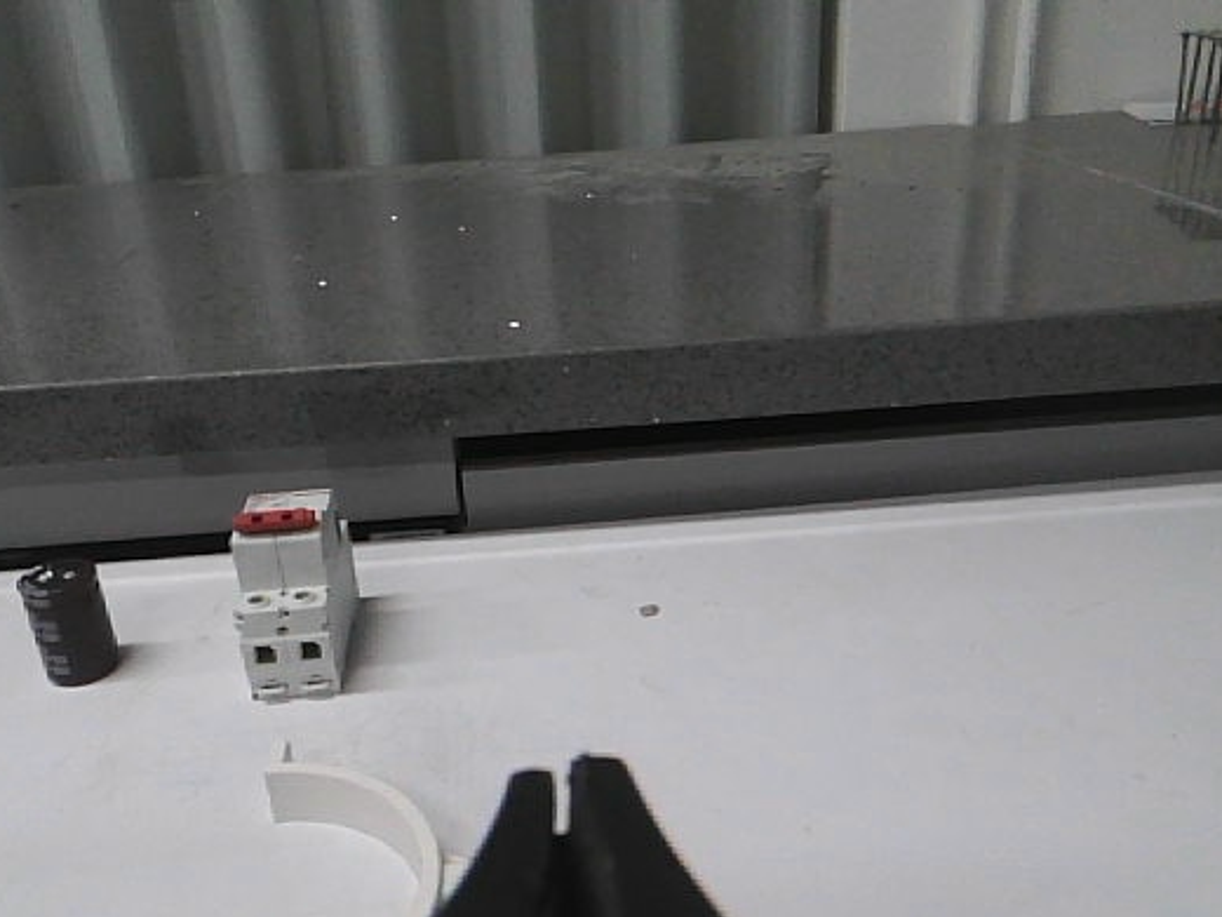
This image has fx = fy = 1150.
Could you estimate how far the capacitor at [62, 588] is from the camera? Give it in millimetres.
Answer: 472 millimetres.
Can you estimate how long the capacitor at [62, 588] is? Give it in millimetres.
Answer: 52 millimetres.
